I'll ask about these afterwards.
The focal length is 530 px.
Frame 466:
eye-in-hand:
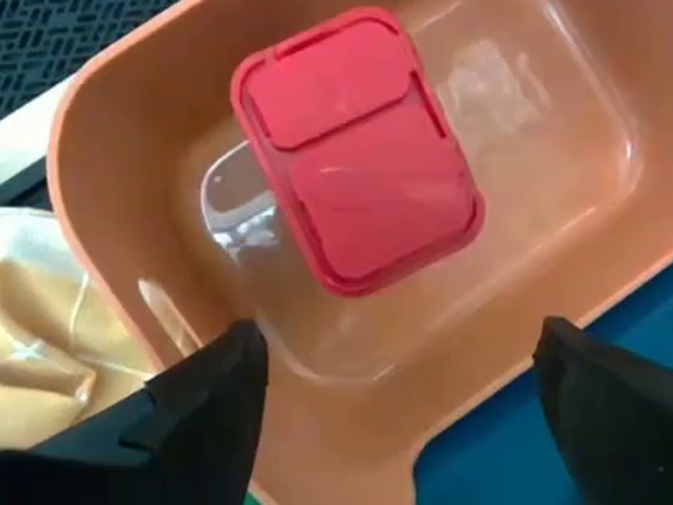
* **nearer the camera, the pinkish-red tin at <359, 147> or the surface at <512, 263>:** pinkish-red tin at <359, 147>
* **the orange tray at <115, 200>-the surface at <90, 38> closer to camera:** orange tray at <115, 200>
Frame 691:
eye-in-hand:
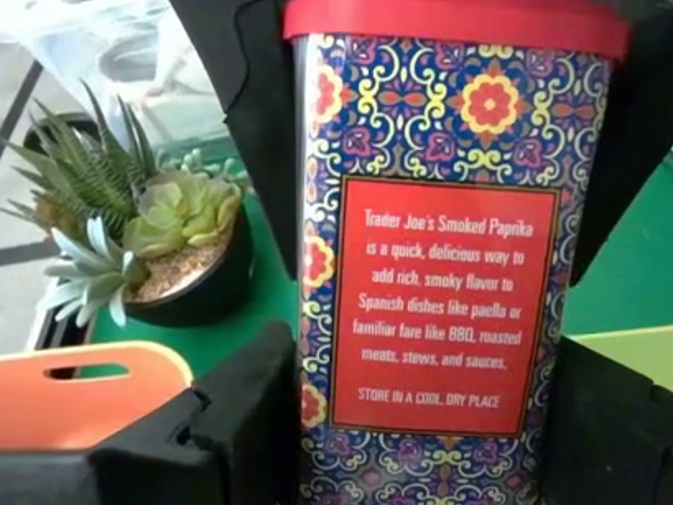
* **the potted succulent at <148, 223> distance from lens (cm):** 29.5
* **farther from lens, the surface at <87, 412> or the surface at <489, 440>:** surface at <87, 412>
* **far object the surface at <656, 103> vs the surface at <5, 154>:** surface at <5, 154>
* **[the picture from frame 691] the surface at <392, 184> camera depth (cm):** 7.2
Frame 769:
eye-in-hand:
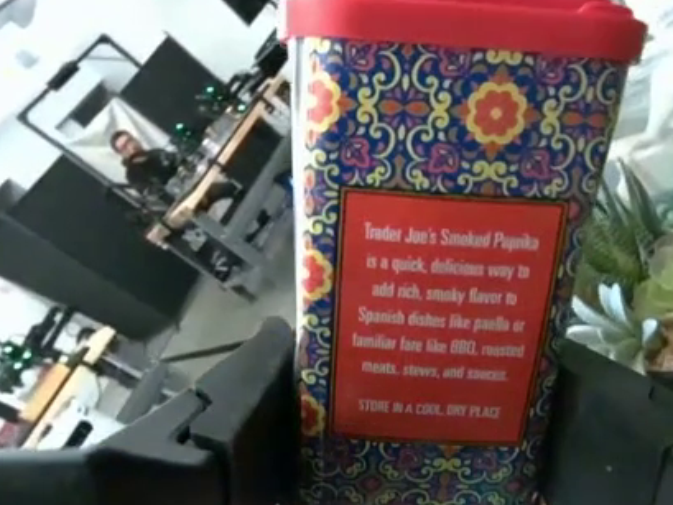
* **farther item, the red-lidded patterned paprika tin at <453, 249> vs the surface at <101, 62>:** surface at <101, 62>
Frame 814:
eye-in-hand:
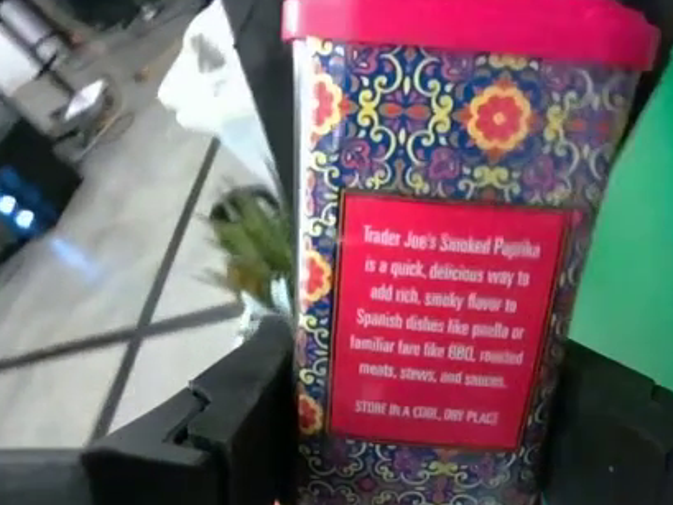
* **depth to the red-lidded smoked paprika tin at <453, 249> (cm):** 7.1
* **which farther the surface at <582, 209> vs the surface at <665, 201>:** surface at <665, 201>
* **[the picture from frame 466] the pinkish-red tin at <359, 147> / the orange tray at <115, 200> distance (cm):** 6.4
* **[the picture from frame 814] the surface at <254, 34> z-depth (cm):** 9.5
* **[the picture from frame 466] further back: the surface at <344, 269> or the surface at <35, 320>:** surface at <35, 320>
